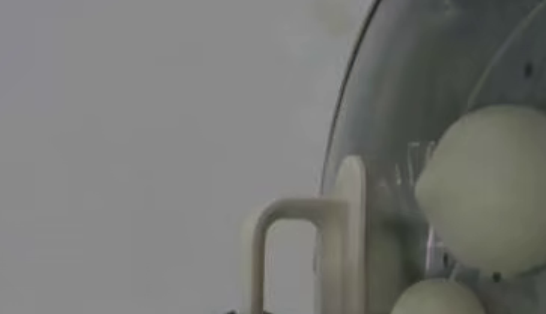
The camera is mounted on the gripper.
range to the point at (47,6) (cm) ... 55.5
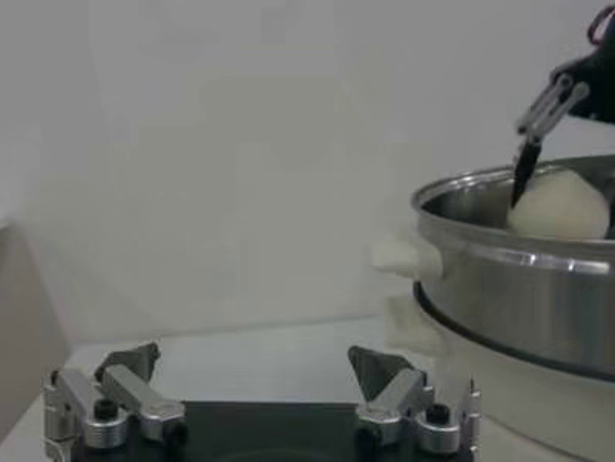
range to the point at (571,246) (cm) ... 27.8
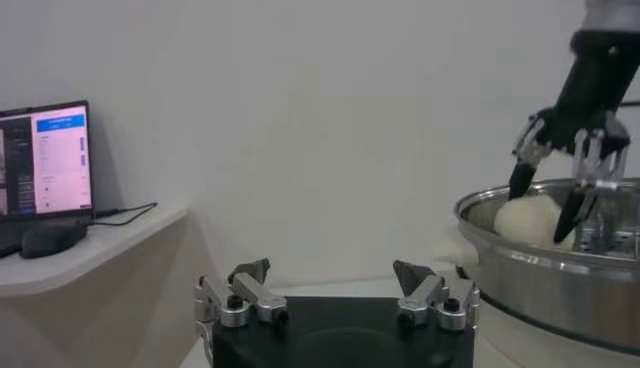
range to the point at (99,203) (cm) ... 76.8
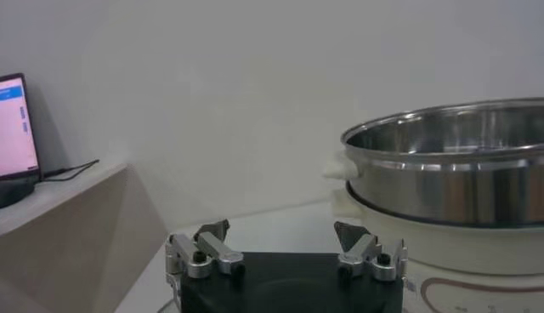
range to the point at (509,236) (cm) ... 26.0
